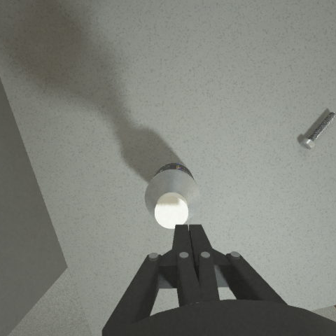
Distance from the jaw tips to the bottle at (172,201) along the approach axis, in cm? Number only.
2.8
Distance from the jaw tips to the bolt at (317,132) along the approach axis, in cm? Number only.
14.7
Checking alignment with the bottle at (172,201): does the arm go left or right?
left
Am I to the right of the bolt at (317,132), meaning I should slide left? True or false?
False
